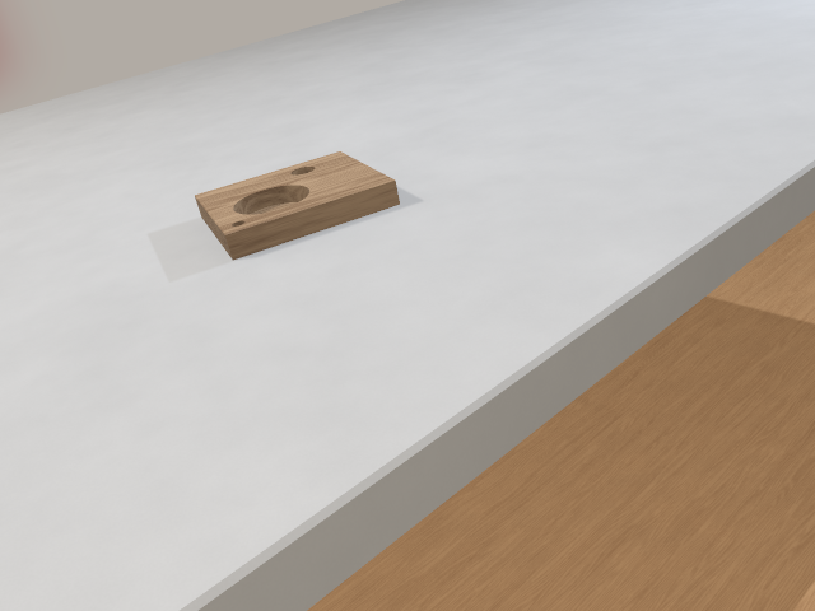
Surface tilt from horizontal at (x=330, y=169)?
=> 0°
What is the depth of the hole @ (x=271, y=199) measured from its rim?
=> 11 mm
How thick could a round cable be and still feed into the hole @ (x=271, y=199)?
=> 46 mm
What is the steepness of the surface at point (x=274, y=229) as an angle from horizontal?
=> 90°
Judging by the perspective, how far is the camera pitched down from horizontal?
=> 27°
